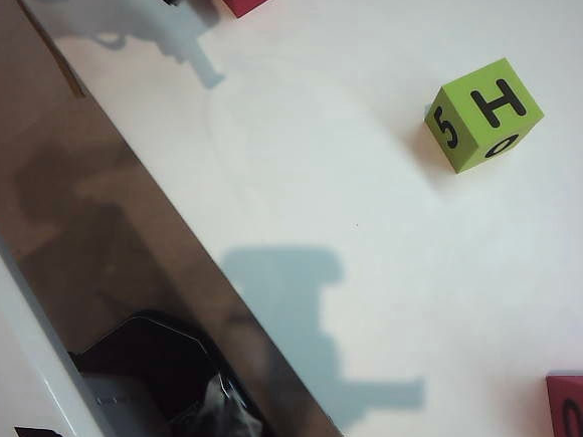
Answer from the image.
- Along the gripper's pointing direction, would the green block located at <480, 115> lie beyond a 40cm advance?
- no
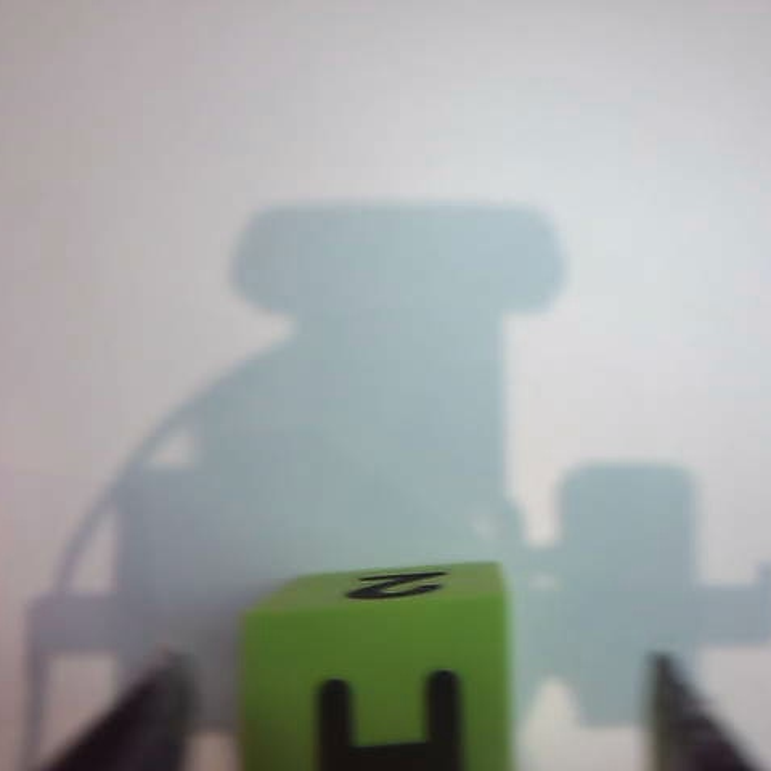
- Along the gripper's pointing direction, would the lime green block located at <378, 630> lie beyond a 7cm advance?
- no
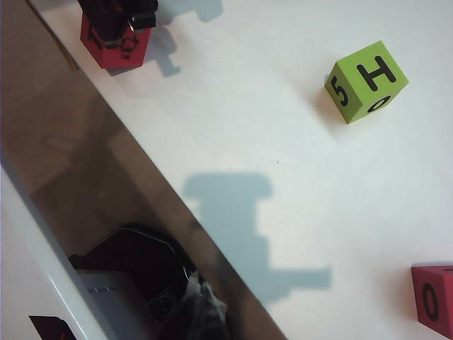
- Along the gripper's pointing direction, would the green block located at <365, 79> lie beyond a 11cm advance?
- yes
